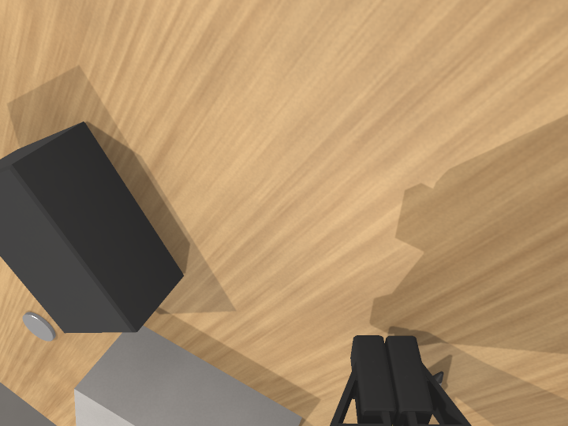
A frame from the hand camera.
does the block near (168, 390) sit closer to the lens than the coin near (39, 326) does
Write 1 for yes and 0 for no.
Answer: 1
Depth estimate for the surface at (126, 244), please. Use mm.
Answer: around 147 millimetres
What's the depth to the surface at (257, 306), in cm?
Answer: around 16.0 centimetres
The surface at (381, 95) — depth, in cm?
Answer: around 10.1 centimetres
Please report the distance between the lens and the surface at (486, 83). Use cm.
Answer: around 9.2 centimetres
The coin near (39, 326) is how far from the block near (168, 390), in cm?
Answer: around 9.5 centimetres
